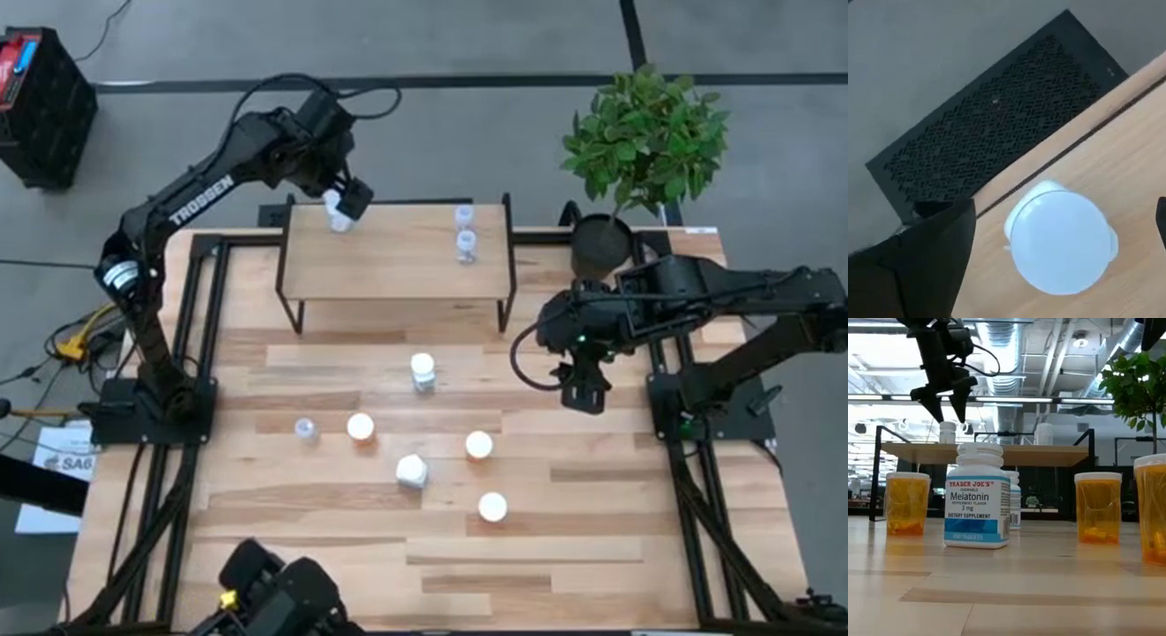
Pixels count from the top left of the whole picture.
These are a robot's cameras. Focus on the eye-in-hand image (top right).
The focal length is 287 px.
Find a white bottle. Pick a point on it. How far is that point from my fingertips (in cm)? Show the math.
Where the fingertips would meet: pixel (1066, 212), depth: about 11.0 cm
White bottle: pixel (1058, 238), depth: about 12.0 cm
Forward = object depth - fingertip depth = 12.0 - 11.0 = 1.0 cm
Right of the fingertips: about -0.2 cm
Down from the fingertips: about 1.3 cm
Distance = sqrt(forward^2 + right^2 + down^2) = sqrt(1.0^2 + (-0.2)^2 + 1.3^2) = 1.7 cm
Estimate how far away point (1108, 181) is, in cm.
19.1
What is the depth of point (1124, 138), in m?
0.194
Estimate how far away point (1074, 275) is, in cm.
11.8
